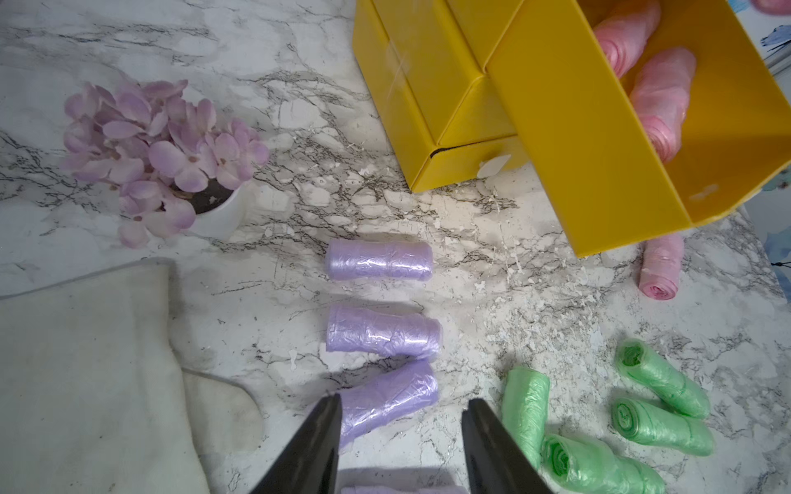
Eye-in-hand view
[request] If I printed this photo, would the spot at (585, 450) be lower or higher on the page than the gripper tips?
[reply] Lower.
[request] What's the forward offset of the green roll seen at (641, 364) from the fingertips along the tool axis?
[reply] 159 mm.
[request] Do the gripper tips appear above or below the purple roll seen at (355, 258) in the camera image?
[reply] Below.
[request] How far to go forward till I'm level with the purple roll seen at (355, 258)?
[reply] 158 mm.
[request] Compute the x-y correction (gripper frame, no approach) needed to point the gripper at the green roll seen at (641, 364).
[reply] Right: 269 mm, down: 156 mm.
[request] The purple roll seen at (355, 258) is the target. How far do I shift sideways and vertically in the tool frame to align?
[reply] Left: 39 mm, down: 30 mm.
